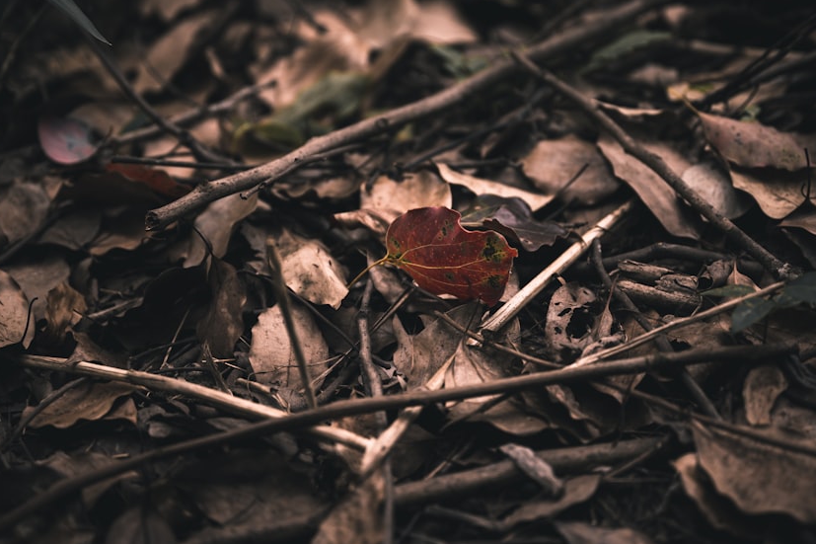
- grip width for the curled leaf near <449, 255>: 34 mm
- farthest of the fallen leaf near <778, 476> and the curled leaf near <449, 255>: The curled leaf
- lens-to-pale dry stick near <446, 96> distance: 464 mm
